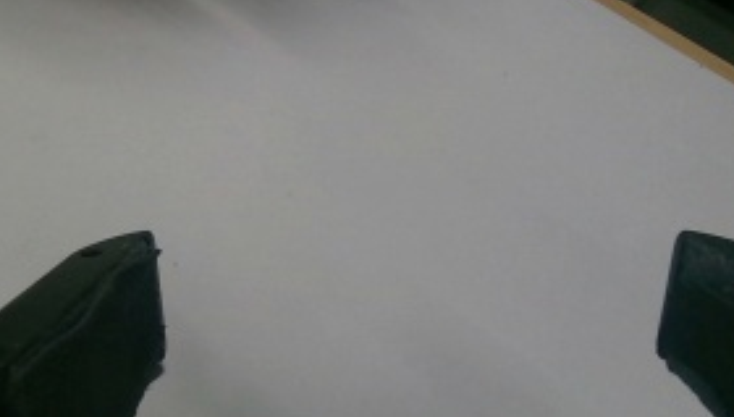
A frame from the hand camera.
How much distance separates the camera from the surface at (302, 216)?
7.3 inches
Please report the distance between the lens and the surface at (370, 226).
7.6 inches
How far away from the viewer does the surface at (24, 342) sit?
2.3 inches
